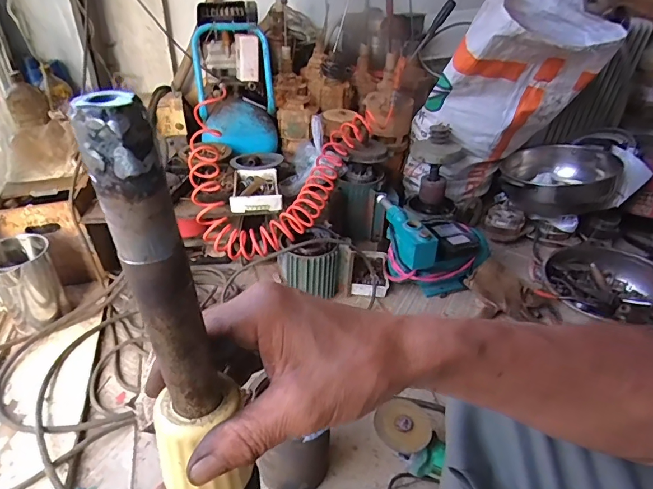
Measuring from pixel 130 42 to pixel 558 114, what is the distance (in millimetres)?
1534

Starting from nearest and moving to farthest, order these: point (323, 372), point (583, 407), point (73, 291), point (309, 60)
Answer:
point (323, 372) → point (583, 407) → point (73, 291) → point (309, 60)

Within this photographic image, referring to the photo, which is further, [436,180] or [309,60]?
[309,60]

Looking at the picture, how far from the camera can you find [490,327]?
0.253 meters

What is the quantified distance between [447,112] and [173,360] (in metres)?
1.289

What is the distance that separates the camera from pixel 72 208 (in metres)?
1.046

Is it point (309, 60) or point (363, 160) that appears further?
point (309, 60)

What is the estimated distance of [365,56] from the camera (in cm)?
167.0

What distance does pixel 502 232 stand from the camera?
1446mm

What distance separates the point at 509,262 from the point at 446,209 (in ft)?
0.854

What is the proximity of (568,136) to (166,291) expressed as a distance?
182.9cm

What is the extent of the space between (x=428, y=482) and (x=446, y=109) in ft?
3.311

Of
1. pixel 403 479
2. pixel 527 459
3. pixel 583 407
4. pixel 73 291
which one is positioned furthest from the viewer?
pixel 73 291

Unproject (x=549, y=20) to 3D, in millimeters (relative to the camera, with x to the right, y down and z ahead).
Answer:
(640, -645, 1238)

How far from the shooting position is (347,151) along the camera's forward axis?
1.276m

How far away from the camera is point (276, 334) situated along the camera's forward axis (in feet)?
0.704

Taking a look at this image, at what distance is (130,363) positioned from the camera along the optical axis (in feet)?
3.205

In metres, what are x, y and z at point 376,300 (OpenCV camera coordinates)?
(0.138, 0.154, 1.189)

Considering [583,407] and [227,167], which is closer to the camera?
[583,407]

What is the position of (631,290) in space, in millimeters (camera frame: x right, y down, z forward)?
(836, 125, 1181)

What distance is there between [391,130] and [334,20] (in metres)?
0.551

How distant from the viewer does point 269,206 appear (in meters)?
1.115

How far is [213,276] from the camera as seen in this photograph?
123.7 centimetres
